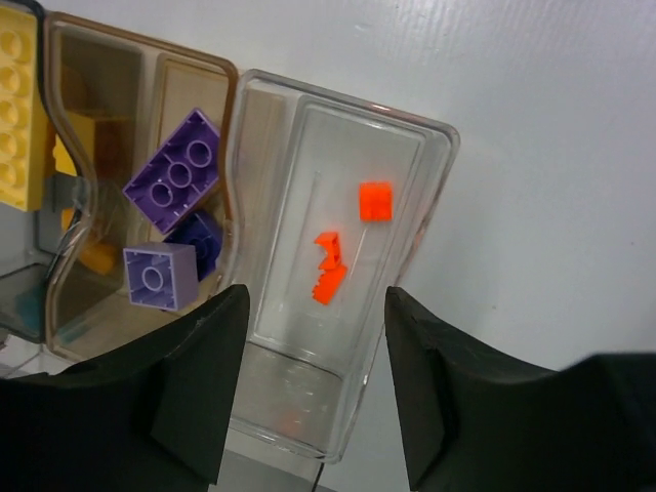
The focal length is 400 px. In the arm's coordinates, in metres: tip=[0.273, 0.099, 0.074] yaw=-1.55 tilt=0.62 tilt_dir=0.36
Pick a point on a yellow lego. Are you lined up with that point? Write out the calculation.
Yellow lego: at (21, 108)
Spot straight below the gripper: (352, 241)
Offset right in the picture ≈ -0.159 m
Offset up in the picture ≈ 0.070 m
Picture right, in the arm's axes = (cos(yaw), sin(yaw)) = (cos(-1.55), sin(-1.55)) = (0.021, -1.000)
Picture up, in the arm's axes = (-sin(yaw), cos(yaw)) = (1.000, 0.021)
Move = offset right × picture right + offset up × picture up = -0.159 × (0.021, -1.000) + 0.070 × (1.000, 0.021) = (0.067, 0.160) m
Target = tip + move = (0.273, 0.099) + (0.067, 0.160) = (0.340, 0.259) m
Distance to move = √(0.067² + 0.160²) = 0.173 m
Lined up (within 0.02 m)? 0.173 ≥ 0.02, so no
